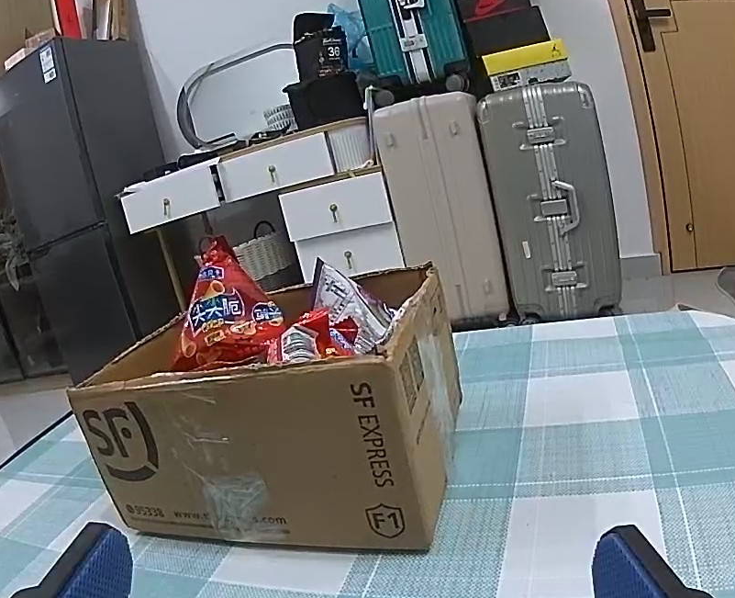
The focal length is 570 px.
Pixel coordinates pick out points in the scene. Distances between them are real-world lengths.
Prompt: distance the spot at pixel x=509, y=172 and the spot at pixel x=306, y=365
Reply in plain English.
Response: I'd say 145.9 centimetres.

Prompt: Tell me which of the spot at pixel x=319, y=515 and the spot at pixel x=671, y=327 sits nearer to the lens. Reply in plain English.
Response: Looks like the spot at pixel x=319, y=515.

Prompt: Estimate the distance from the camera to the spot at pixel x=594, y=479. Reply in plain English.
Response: Somewhere near 27.3 centimetres.

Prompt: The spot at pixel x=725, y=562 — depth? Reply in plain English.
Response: About 18.9 centimetres.

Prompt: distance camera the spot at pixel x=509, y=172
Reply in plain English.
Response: I'd say 157.0 centimetres.

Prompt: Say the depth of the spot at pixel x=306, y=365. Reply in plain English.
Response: 23.5 centimetres, roughly.

